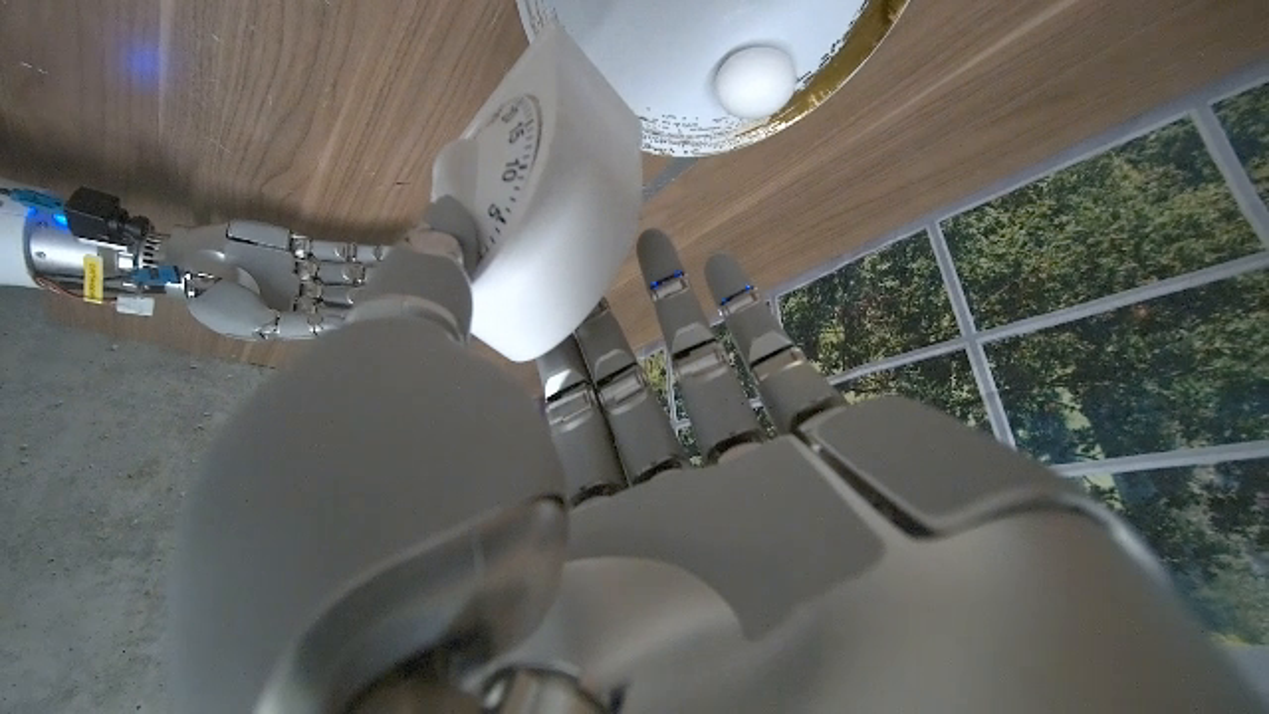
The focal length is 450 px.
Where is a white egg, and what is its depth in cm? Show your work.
Position in the image: (758, 82)
Endpoints: (712, 83), (796, 83)
Apparent size = 796 − 712 = 84 px
True size ≈ 6.0 cm
Depth = focal length × true size / apparent size = 450 × 6.0 / 84 = 32.1 cm
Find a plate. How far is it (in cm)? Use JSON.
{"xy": [817, 70], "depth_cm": 34.3}
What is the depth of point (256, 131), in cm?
38.2
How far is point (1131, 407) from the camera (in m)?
0.389
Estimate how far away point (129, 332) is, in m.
0.687
